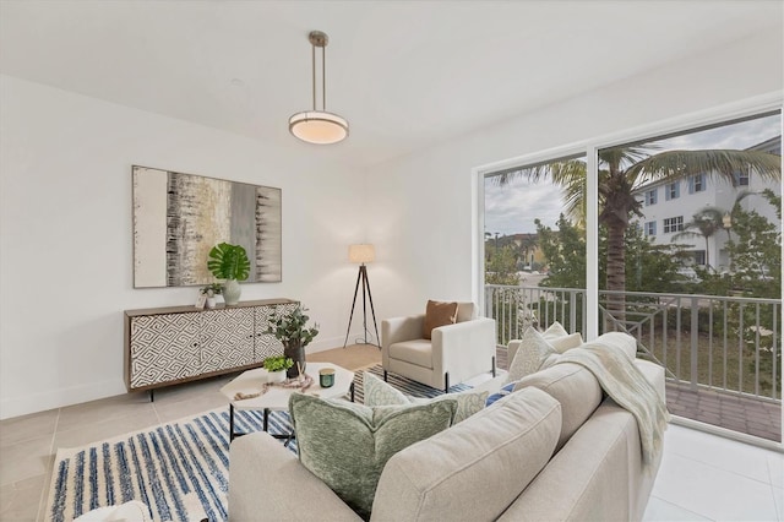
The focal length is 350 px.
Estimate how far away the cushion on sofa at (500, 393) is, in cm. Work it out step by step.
Edges: (485, 403), (516, 384)
Real size ≈ 15.1 cm
Size in pixels = √((516 - 485)² + (403 - 384)²) = 36 px
Depth = focal length · real size / size in pixels = 350 · 15.1 / 36 = 146.8 cm
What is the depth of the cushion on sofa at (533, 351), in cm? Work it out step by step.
Edges: (533, 327), (506, 382)
Real size ≈ 31.9 cm
Size in pixels = √((533 - 506)² + (382 - 327)²) = 61 px
Depth = focal length · real size / size in pixels = 350 · 31.9 / 61 = 183.0 cm
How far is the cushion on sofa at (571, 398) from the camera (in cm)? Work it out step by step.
Edges: (521, 379), (564, 444)
Real size ≈ 26.4 cm
Size in pixels = √((564 - 521)² + (444 - 379)²) = 78 px
Depth = focal length · real size / size in pixels = 350 · 26.4 / 78 = 118.5 cm
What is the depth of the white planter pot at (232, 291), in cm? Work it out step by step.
Edges: (231, 279), (231, 305)
Real size ≈ 25.8 cm
Size in pixels = 305 - 279 = 26 px
Depth = focal length · real size / size in pixels = 350 · 25.8 / 26 = 347.3 cm
